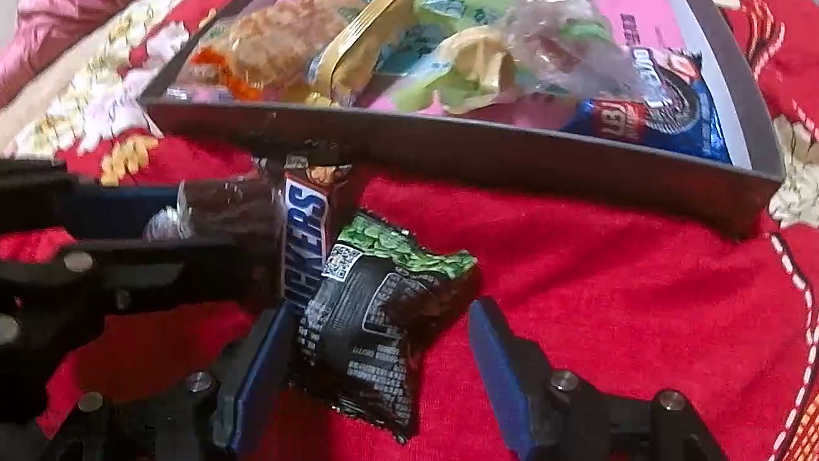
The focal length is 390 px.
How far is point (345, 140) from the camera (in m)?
0.142
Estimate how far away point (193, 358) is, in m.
0.126
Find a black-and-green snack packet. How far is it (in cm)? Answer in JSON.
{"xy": [386, 295], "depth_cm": 11.1}
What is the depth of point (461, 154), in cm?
12.6
